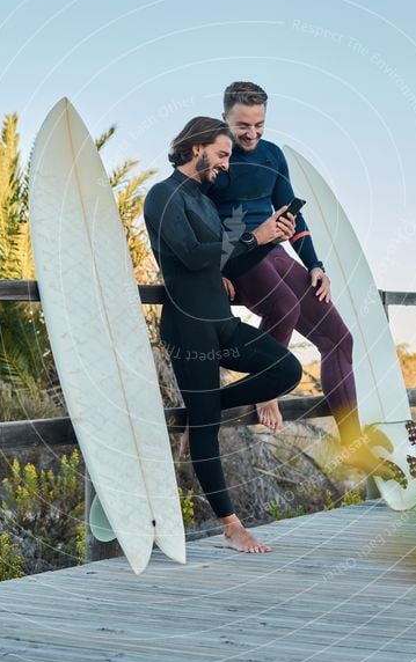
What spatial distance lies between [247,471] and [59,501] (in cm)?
129

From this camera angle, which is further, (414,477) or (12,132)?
(12,132)

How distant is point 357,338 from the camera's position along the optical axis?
4.36 m

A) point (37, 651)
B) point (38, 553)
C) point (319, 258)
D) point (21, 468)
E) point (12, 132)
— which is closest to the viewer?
point (37, 651)

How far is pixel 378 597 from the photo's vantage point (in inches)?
111

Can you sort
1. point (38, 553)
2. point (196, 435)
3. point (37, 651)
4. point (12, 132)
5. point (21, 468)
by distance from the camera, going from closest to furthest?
point (37, 651) → point (196, 435) → point (38, 553) → point (21, 468) → point (12, 132)

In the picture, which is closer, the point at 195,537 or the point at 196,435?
the point at 196,435

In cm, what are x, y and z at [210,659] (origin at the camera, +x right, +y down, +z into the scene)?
(1, 72, 224)

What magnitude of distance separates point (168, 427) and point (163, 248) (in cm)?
67

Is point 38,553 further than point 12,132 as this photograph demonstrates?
No

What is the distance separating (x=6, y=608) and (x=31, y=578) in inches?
13.6

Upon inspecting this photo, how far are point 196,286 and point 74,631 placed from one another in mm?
1252

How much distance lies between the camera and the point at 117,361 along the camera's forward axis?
11.2 ft

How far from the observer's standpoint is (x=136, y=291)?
349cm

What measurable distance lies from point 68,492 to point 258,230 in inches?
108

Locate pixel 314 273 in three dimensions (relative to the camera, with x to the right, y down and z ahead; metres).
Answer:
(0.42, -0.22, 3.90)

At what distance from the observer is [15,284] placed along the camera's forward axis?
10.3 feet

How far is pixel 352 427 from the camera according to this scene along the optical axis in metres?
4.14

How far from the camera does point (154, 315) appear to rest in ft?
19.4

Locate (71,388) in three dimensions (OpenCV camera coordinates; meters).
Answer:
(-0.44, 0.18, 3.23)

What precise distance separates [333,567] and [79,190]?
1512 mm

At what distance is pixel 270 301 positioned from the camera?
12.1 feet

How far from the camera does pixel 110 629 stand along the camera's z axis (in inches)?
99.4
